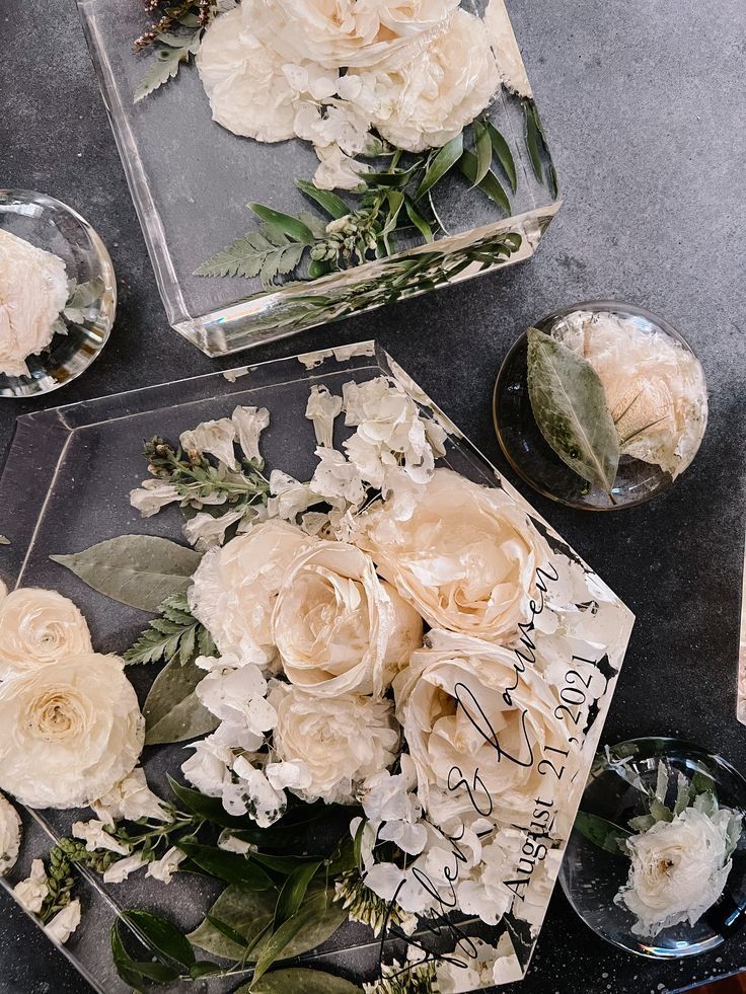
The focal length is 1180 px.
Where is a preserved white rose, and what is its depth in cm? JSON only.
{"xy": [478, 730], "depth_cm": 34.6}
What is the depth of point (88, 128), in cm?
49.1
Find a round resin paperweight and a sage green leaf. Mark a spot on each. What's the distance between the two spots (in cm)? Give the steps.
Round resin paperweight: at (600, 404), depth ~ 43.0 cm
Sage green leaf: at (573, 409), depth ~ 43.2 cm
Gap in the image plane ~ 1.0 cm
Depth gap = 43.2 - 43.0 = 0.2 cm
Straight-line distance = sqrt(gap in the image plane**2 + depth gap**2) = sqrt(1.0**2 + 0.2**2) = 1.0 cm
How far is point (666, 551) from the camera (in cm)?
50.5
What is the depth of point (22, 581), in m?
0.41
